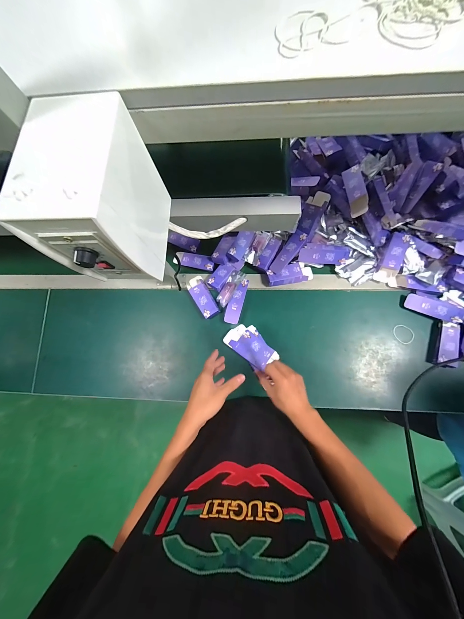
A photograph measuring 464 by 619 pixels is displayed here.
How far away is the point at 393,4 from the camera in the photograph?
22.0 cm

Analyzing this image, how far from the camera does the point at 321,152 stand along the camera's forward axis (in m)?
0.697

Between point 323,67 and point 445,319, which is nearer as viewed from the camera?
point 323,67

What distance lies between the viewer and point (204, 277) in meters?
0.740

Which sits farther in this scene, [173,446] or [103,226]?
[173,446]

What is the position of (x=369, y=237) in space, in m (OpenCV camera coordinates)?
(0.440, -0.229, 0.696)

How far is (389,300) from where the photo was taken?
2.204 feet

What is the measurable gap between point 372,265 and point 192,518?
75.4cm

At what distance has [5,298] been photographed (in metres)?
1.009

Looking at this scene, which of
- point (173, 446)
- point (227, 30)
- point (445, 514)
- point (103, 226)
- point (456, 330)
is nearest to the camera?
point (103, 226)

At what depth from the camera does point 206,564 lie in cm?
20.8

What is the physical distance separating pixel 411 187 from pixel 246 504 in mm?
905

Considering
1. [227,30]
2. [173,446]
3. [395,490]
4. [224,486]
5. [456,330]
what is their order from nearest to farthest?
[227,30], [224,486], [173,446], [456,330], [395,490]

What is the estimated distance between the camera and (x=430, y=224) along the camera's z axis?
24.39 inches

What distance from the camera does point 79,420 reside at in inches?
58.87

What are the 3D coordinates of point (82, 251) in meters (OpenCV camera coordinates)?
(-0.171, -0.066, 0.248)

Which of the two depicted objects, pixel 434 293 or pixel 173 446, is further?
pixel 434 293

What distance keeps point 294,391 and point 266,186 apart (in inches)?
25.31

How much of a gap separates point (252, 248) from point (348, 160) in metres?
0.398

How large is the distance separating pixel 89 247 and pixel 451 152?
3.502ft

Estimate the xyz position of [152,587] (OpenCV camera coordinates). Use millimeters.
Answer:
(-87, 304, 238)

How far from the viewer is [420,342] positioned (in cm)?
65.4

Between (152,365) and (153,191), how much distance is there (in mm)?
544
